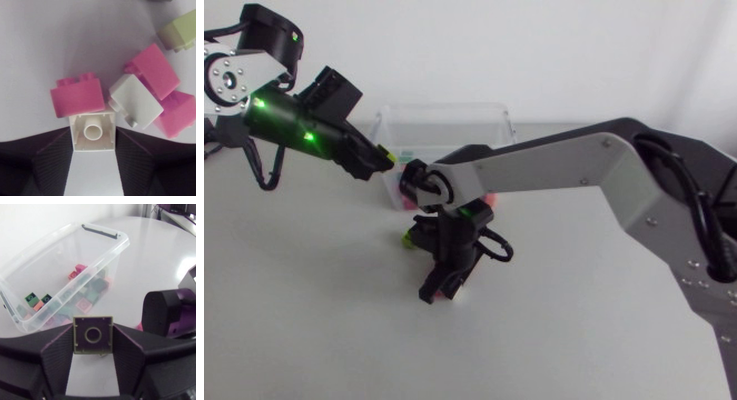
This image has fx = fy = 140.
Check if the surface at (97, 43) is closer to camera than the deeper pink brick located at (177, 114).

No.

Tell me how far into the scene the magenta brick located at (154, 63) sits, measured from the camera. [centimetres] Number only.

7.6

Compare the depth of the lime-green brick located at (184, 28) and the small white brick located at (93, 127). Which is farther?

small white brick

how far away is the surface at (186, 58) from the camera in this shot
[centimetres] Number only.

10.4

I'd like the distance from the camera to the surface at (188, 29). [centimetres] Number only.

7.0

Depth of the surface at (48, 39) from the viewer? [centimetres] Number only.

10.5

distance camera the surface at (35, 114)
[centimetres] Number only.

11.8

